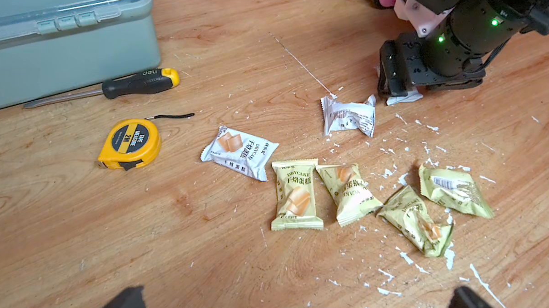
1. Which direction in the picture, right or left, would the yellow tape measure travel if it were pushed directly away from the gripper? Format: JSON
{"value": "left"}
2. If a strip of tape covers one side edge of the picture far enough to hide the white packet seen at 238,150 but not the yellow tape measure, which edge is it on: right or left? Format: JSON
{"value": "right"}
